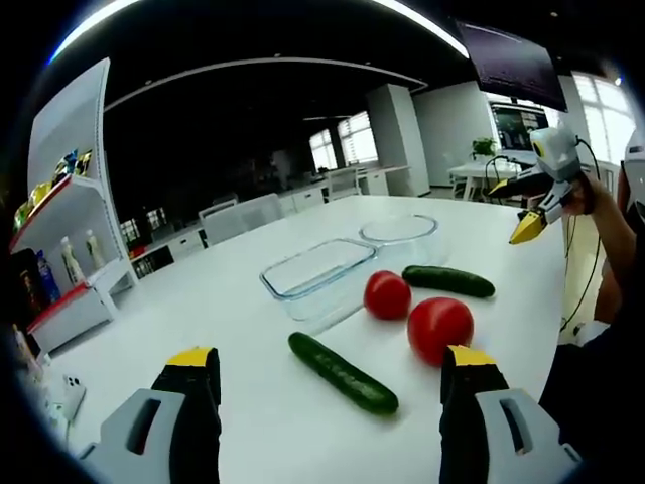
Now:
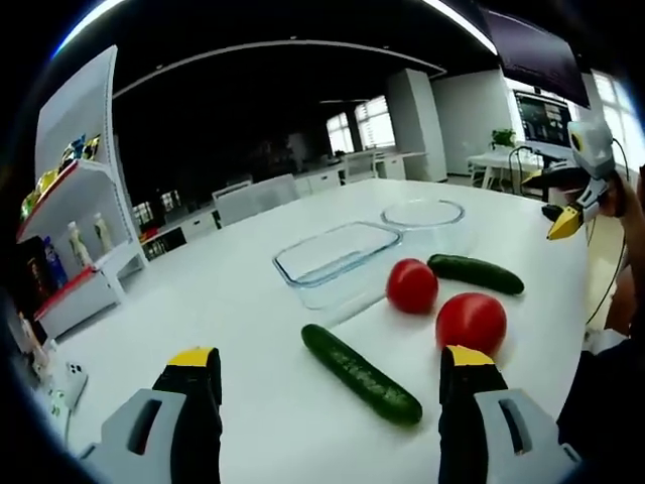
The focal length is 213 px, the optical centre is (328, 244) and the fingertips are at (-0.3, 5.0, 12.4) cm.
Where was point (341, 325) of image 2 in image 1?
[324, 332]
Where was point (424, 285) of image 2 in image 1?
[398, 294]
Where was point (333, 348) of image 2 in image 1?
[317, 352]
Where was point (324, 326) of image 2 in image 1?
[308, 334]
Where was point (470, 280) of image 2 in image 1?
[442, 288]
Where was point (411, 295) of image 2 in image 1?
[386, 304]
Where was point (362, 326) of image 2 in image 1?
[344, 333]
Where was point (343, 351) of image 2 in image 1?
[326, 354]
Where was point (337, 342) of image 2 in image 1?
[321, 347]
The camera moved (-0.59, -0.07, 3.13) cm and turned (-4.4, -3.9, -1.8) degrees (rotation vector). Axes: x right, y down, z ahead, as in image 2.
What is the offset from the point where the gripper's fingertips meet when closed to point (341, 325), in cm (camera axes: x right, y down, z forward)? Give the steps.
In image 1: (324, 332)
Lens distortion: too large to triangulate
Depth ≈ 25.8 cm
Right of the camera ≈ 1.6 cm
Down from the camera ≈ 10.4 cm
From the fingertips = (right, down, depth) - fingertips = (1.6, 10.4, 25.8) - (-0.3, 5.0, 12.4) = (1.9, 5.4, 13.4) cm
Would the fingertips close on that exact spot? no
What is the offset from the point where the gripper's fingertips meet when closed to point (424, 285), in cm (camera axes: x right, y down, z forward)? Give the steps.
In image 1: (398, 294)
Lens distortion: too large to triangulate
Depth ≈ 22.1 cm
Right of the camera ≈ 10.9 cm
Down from the camera ≈ 4.8 cm
From the fingertips = (right, down, depth) - fingertips = (10.9, 4.8, 22.1) - (-0.3, 5.0, 12.4) = (11.2, -0.2, 9.7) cm
Would the fingertips close on that exact spot? no
